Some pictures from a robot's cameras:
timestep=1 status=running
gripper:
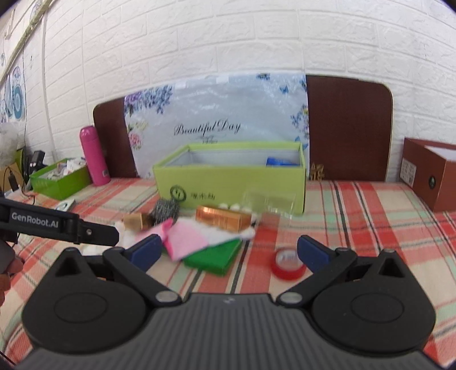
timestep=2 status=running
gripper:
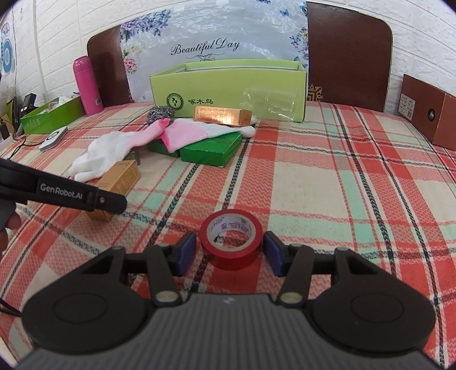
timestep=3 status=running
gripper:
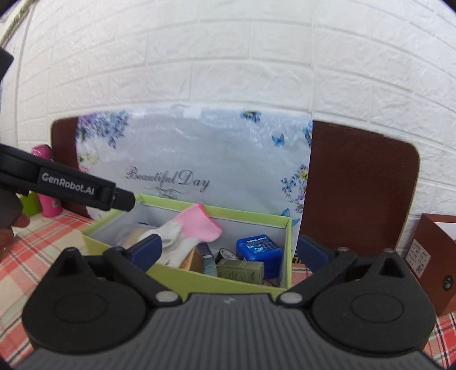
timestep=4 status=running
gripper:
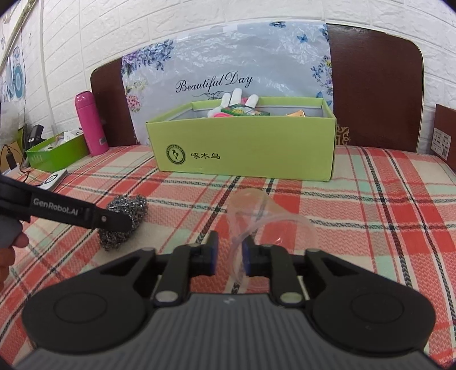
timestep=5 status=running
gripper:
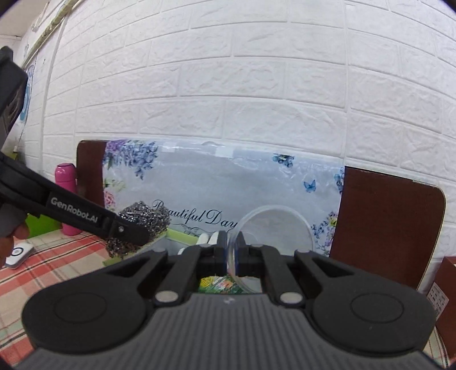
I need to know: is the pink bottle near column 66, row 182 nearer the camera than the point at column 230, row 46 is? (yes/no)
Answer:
No.
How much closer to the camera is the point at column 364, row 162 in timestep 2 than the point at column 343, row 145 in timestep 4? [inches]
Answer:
5.1 inches.
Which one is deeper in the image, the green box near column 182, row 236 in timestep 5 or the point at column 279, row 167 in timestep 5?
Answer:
The green box near column 182, row 236 in timestep 5.
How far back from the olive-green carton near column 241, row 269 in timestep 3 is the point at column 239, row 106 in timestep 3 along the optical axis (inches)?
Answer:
Approx. 2.7 inches.
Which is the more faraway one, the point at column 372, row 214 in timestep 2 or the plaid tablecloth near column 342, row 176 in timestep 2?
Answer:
The plaid tablecloth near column 342, row 176 in timestep 2.
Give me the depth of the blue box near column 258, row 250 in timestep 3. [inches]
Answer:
Approx. 11.4 inches.
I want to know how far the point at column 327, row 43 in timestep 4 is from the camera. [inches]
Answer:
Approx. 11.6 inches.
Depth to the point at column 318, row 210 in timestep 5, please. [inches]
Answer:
Approx. 11.5 inches.
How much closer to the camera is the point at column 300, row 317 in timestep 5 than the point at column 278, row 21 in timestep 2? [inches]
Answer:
12.0 inches.
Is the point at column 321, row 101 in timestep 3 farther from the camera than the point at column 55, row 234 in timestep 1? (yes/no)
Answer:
Yes.
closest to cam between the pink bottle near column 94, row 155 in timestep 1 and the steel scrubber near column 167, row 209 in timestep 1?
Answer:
The steel scrubber.
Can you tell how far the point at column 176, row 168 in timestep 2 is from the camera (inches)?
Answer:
Approx. 10.0 inches.
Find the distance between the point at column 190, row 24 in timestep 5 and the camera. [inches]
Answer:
Approx. 13.4 inches.
